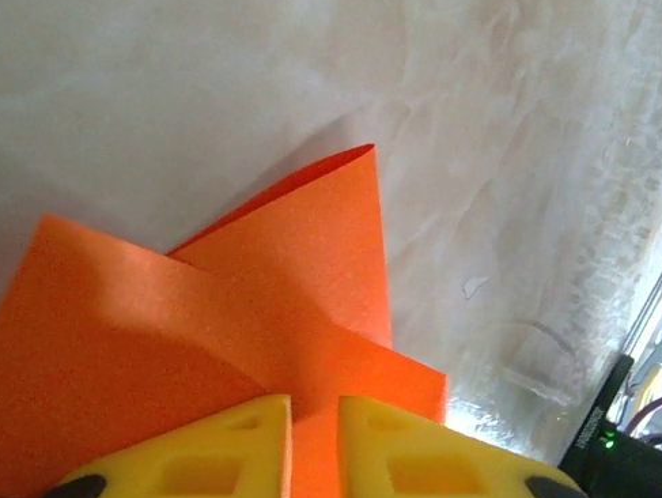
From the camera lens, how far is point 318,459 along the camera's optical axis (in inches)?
3.98

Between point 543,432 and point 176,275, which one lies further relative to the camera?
point 543,432

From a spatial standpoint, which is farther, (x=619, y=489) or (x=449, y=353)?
(x=619, y=489)

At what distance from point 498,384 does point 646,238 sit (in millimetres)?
247

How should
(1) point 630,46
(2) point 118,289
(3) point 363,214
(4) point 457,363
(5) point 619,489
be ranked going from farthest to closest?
1. (5) point 619,489
2. (1) point 630,46
3. (4) point 457,363
4. (3) point 363,214
5. (2) point 118,289

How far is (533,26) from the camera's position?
0.135 m

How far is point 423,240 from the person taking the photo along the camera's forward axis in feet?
0.400

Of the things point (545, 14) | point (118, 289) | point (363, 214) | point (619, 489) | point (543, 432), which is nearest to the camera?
point (118, 289)

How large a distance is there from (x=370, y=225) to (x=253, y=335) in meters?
0.029

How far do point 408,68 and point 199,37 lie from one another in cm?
4.7

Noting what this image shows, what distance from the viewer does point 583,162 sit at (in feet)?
0.673

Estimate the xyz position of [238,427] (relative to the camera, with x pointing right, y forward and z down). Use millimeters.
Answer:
(-14, 79, 26)

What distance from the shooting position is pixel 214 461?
71mm

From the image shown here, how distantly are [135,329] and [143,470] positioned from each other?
1.8cm

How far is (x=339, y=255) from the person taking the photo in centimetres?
9.1

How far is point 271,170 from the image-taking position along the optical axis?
7.8cm

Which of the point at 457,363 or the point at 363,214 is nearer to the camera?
the point at 363,214

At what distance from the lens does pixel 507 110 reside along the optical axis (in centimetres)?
13.7

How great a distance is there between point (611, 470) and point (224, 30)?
413mm

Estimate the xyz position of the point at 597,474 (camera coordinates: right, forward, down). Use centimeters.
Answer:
(18.4, 38.0, 15.5)

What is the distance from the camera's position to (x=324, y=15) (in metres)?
0.077

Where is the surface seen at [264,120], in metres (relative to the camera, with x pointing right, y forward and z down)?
(-0.009, 0.074, -0.018)
